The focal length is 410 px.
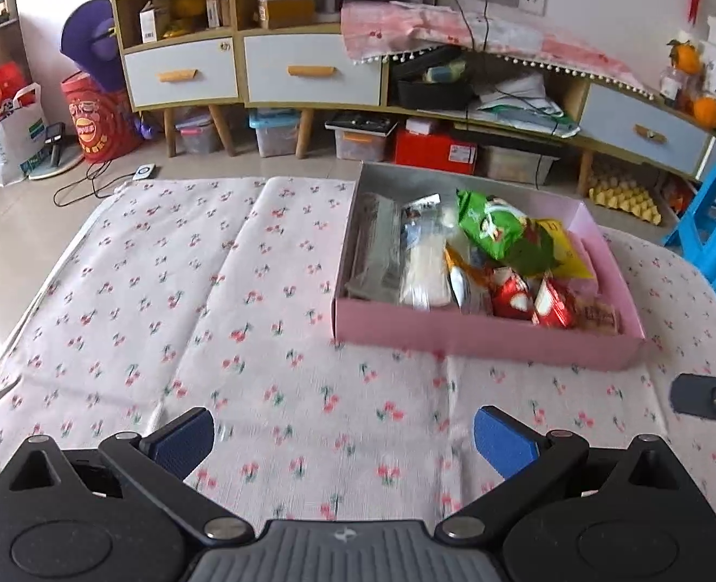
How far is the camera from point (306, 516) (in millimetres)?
208

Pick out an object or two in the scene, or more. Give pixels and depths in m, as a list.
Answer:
- shallow pink cardboard box (483, 338): 0.278 m
- green bag (496, 224): 0.304 m

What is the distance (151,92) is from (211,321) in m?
1.05

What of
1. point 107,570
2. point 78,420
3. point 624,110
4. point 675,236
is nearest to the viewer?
point 107,570

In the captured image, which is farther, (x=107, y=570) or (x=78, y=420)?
(x=78, y=420)

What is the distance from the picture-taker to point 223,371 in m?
0.28

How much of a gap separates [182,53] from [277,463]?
1111mm

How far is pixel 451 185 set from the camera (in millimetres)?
406

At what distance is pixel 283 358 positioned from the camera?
0.936 feet

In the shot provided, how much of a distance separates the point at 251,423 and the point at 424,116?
1.01 meters

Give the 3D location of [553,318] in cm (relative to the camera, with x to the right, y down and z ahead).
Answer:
(13.8, 1.7, 26.3)

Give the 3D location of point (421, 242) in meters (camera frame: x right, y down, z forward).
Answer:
(0.053, -0.041, 0.334)

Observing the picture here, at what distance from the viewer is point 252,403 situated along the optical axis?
0.848ft

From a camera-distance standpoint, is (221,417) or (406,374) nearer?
(221,417)

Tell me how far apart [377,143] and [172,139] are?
656mm

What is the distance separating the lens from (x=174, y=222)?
40.0cm

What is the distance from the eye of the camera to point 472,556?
0.167 ft

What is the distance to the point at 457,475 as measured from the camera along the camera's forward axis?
228mm
